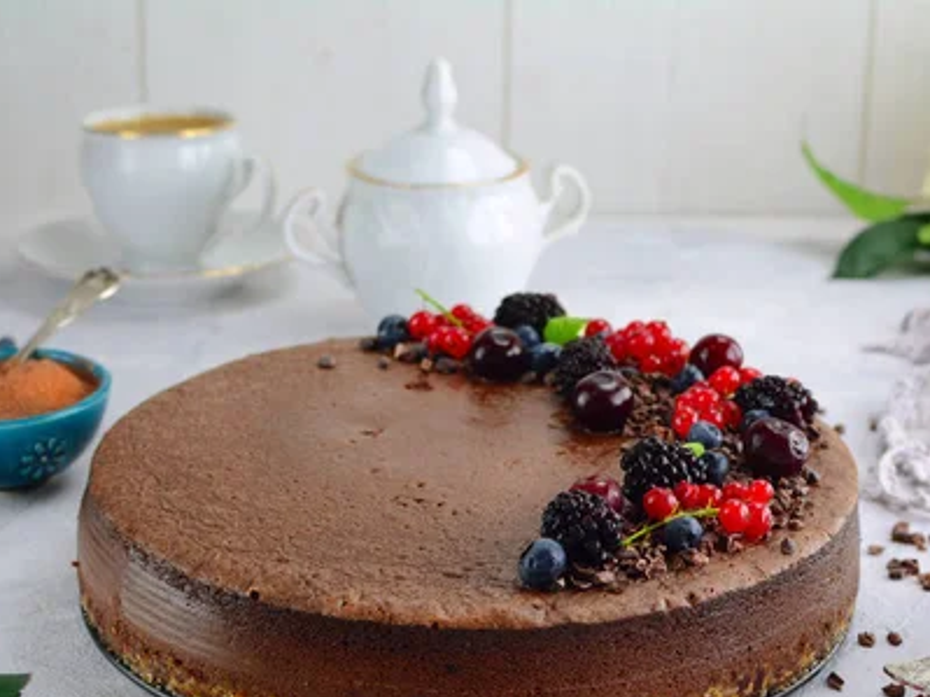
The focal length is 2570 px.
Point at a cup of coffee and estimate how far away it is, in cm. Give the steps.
Pixel: (168, 182)
Endpoints: (82, 155), (269, 215)
Size in the image = sqrt((269 - 82)^2 + (215 - 155)^2) = 196 px
Real size ≈ 9.5 cm
Distance from the camera = focal length * real size / size in the image = 2570 * 9.5 / 196 = 124.6 cm
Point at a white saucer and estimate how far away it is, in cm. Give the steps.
Pixel: (101, 250)
Endpoints: (19, 252), (285, 262)
Size in the image = sqrt((285 - 19)^2 + (262 - 252)^2) = 266 px
Real size ≈ 13.4 cm
Distance from the camera = focal length * real size / size in the image = 2570 * 13.4 / 266 = 129.5 cm
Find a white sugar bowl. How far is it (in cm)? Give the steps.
Pixel: (437, 215)
Endpoints: (285, 241), (588, 189)
Size in the image = sqrt((588 - 285)^2 + (241 - 189)^2) = 307 px
Real size ≈ 14.1 cm
Distance from the camera = focal length * real size / size in the image = 2570 * 14.1 / 307 = 118.0 cm
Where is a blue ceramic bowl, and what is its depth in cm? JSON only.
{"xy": [1, 439], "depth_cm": 101.8}
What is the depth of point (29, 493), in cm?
105.0
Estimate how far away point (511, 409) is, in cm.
100.4
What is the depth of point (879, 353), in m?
1.213
